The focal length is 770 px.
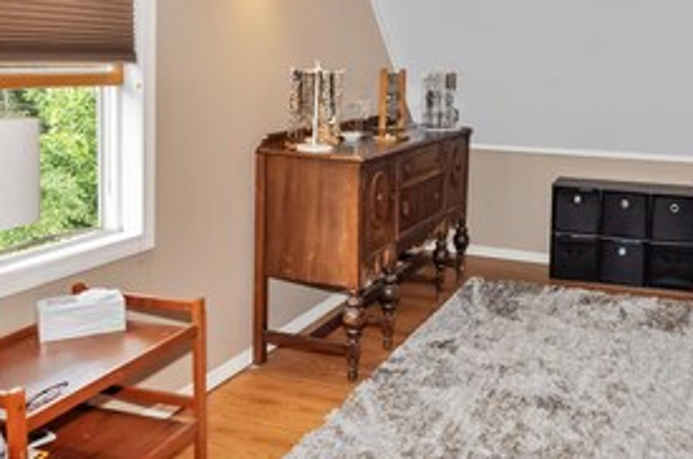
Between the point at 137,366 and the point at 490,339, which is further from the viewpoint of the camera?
the point at 490,339

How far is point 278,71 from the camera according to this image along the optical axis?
3.64 meters

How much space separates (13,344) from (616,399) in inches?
85.6

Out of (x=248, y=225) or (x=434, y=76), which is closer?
(x=248, y=225)

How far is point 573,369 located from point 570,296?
1.06 metres

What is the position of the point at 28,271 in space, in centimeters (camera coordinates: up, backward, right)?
(-10, -257, -94)

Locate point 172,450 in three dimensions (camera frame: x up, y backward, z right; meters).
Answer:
(-0.62, -2.46, -0.48)

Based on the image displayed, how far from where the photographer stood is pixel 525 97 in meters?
4.74

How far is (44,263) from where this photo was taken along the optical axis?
2613 millimetres

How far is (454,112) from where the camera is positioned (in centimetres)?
479

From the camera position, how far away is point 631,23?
13.1 ft

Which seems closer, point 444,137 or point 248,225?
point 248,225

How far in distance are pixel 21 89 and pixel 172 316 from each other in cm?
103

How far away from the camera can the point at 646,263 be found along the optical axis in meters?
4.60

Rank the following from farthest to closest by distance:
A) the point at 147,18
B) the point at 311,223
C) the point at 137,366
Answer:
the point at 311,223
the point at 147,18
the point at 137,366

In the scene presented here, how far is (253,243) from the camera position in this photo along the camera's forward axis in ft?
11.8

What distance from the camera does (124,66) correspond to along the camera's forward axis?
9.48ft

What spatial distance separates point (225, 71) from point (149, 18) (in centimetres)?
50

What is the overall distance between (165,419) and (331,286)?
3.35ft

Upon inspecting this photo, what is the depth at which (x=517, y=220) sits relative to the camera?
5218mm

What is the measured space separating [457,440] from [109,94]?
1.78 metres

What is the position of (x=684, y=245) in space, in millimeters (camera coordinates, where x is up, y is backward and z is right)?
(-104, -4473, 2054)

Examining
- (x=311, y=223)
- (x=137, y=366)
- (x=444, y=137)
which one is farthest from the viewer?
(x=444, y=137)
